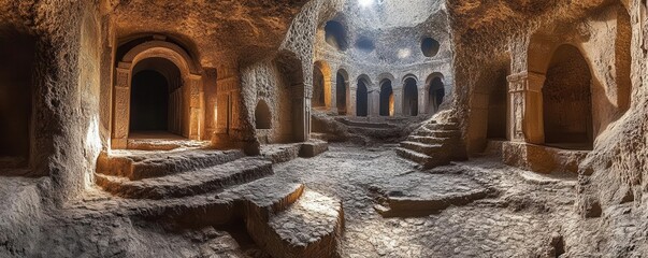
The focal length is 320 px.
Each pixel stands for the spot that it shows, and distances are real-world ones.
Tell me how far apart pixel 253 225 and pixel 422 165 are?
5.17 m

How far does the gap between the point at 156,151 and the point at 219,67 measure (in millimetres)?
2614

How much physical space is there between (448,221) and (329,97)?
1488 cm

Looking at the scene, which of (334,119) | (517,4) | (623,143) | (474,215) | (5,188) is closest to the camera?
(5,188)

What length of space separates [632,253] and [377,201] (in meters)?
3.69

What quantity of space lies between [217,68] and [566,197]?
805cm

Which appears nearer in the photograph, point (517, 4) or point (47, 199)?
point (47, 199)

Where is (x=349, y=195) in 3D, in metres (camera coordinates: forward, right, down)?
(6.54, 0.52, 1.34)

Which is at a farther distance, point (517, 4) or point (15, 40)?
point (517, 4)

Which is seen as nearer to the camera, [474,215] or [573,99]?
[474,215]

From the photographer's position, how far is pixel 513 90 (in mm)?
7633

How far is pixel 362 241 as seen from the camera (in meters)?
5.03

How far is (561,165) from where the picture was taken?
253 inches

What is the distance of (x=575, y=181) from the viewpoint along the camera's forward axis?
5.75 m

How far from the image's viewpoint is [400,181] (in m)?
7.15

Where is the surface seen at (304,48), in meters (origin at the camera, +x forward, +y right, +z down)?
(10.81, -0.65, -2.69)

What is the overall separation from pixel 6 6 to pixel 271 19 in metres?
4.22

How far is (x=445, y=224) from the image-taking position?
5.37m

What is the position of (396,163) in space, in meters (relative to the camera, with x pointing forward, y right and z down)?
(9.01, 2.01, 0.98)

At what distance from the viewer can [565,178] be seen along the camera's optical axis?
6.04 m

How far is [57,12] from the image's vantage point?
13.2 feet

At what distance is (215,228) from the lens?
4.55 metres

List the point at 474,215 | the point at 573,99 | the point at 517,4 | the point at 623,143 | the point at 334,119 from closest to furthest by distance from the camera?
the point at 623,143, the point at 474,215, the point at 517,4, the point at 573,99, the point at 334,119
